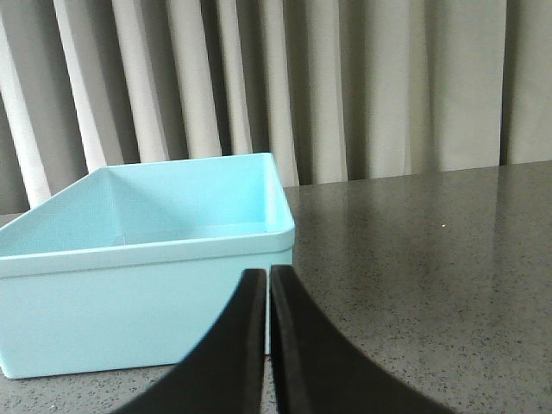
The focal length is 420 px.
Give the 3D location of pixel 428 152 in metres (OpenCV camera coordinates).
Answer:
(0.281, -0.066, 0.787)

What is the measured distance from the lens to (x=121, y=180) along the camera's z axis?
585 mm

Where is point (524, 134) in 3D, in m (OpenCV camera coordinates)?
(0.441, -0.095, 0.758)

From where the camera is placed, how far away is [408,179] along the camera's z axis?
756 millimetres

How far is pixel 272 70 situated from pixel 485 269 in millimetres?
460

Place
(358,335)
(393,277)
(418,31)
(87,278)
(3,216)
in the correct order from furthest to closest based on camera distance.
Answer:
(3,216) > (418,31) > (393,277) > (358,335) > (87,278)

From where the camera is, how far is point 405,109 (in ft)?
2.392

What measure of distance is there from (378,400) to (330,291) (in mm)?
356

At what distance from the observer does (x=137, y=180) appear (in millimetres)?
586

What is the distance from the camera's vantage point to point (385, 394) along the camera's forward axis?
0.206 feet

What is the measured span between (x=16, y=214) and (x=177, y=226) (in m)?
0.376

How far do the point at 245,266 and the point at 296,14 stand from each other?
551 mm

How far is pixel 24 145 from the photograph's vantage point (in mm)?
724

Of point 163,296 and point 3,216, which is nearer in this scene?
point 163,296

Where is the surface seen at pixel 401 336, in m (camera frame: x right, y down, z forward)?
(0.098, 0.117, 0.333)

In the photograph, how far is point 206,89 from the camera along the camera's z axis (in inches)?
28.69

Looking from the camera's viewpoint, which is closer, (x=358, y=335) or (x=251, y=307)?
(x=251, y=307)

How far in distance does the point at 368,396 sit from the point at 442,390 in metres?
0.255

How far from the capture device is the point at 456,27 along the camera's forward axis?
2.261 feet

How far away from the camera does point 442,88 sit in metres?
0.732

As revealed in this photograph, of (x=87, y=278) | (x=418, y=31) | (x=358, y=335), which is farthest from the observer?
(x=418, y=31)

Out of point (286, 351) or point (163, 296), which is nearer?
point (286, 351)

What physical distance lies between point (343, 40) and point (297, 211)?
0.303 m
